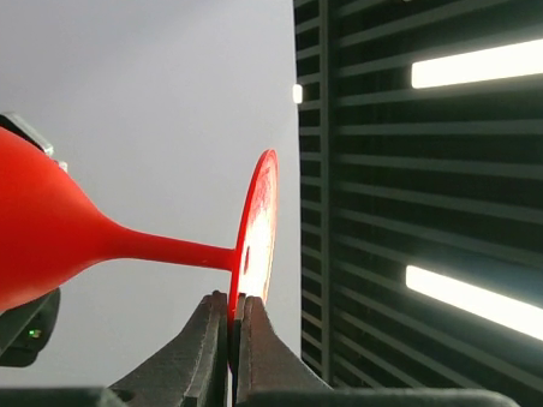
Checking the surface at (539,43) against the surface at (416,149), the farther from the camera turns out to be the surface at (416,149).
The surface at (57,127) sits 2.2 ft from the camera.
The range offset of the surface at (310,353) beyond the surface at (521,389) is 4.9 ft.
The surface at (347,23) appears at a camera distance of 8.2 ft.
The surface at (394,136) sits 7.7 ft from the camera.
